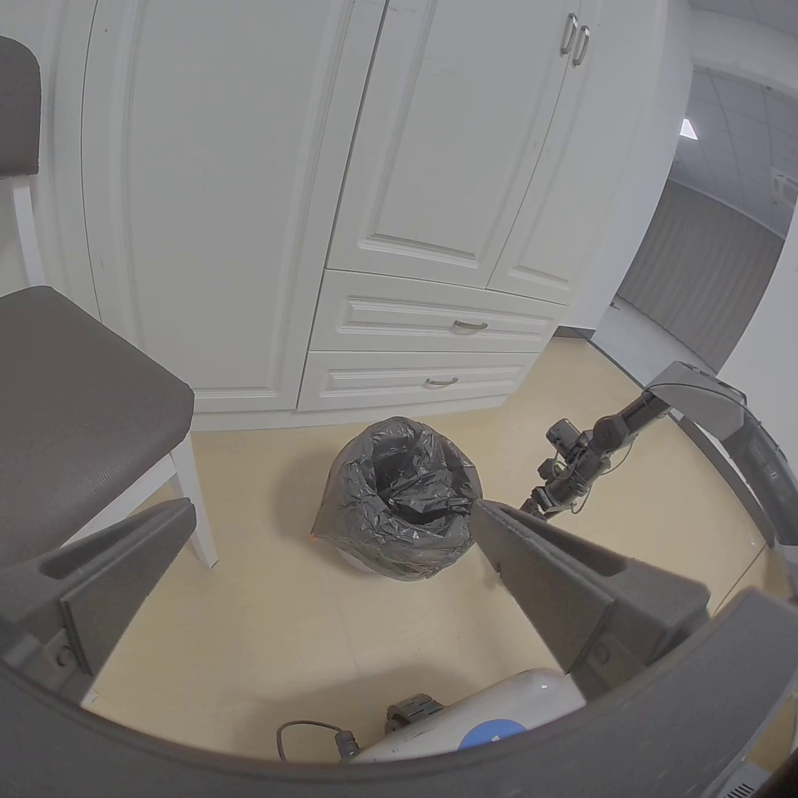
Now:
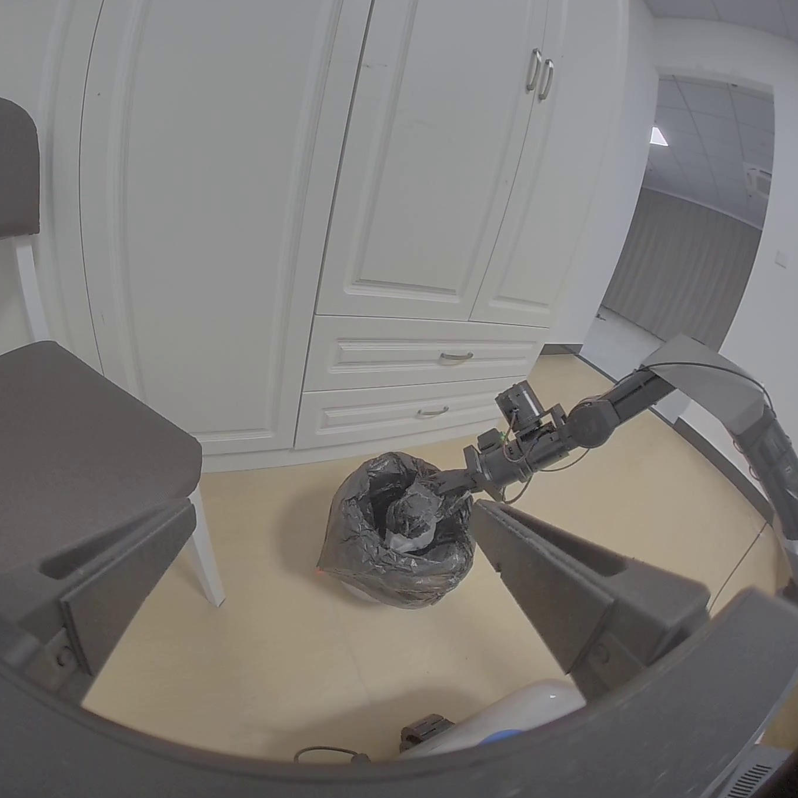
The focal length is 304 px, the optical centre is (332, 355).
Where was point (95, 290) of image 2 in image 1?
[95, 234]
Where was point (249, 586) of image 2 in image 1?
[243, 548]
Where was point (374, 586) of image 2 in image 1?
[371, 555]
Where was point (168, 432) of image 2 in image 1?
[159, 377]
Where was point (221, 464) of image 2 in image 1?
[219, 422]
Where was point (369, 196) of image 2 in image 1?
[389, 145]
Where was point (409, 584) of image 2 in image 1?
[408, 557]
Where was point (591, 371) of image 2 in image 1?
[601, 358]
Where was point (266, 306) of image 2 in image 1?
[274, 257]
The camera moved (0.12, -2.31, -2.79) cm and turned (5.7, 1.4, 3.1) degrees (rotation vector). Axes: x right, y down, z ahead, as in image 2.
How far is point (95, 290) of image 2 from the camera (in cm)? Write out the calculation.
Same point in image 1: (95, 234)
Lens distortion: too large to triangulate
Depth by eye ~ 41.7 cm
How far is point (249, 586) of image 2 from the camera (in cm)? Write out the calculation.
Same point in image 1: (243, 548)
Lens distortion: too large to triangulate
Depth by eye ~ 50.4 cm
